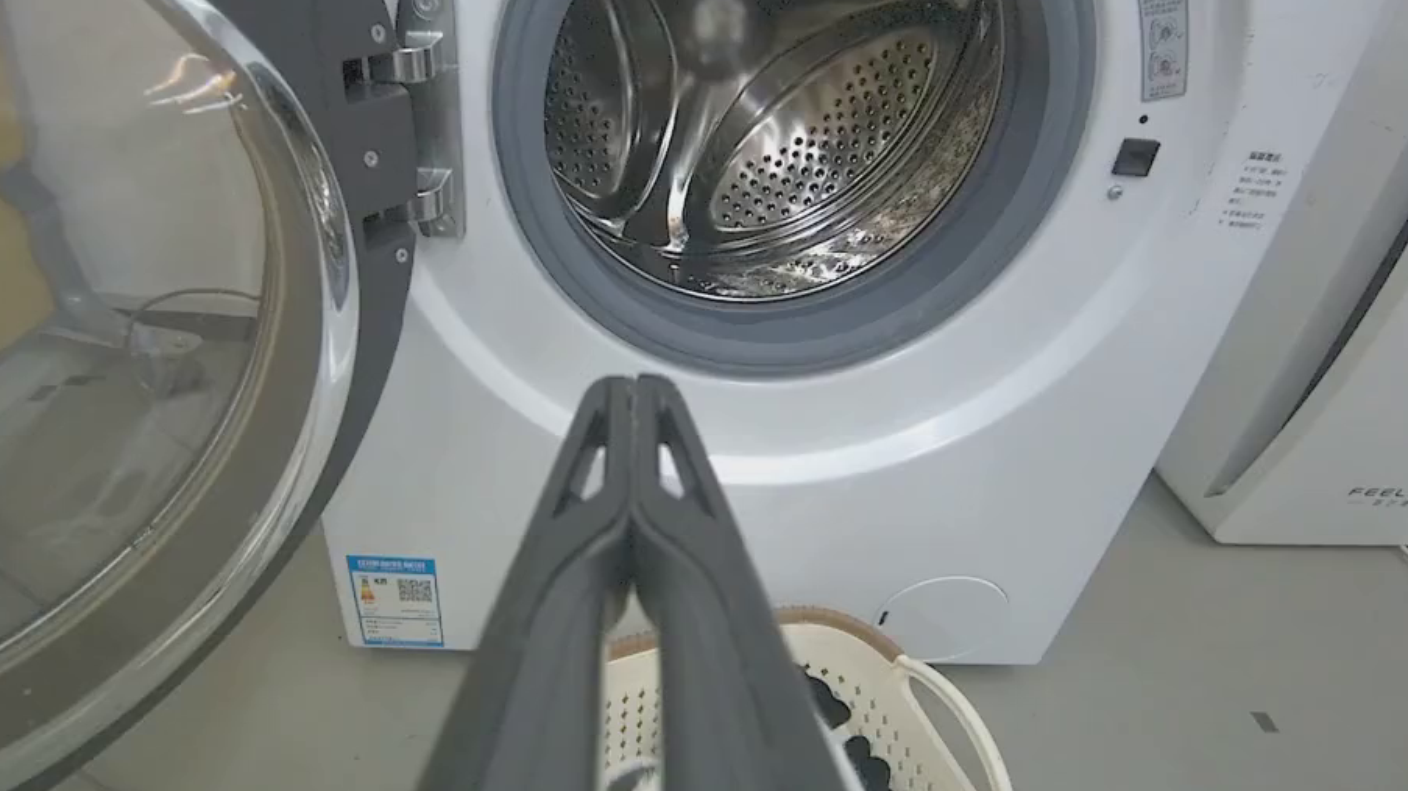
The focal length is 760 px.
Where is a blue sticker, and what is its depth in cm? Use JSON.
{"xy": [395, 581], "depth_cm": 59.9}
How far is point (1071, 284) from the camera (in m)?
0.49
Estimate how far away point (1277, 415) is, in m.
0.78
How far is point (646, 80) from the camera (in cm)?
77.6
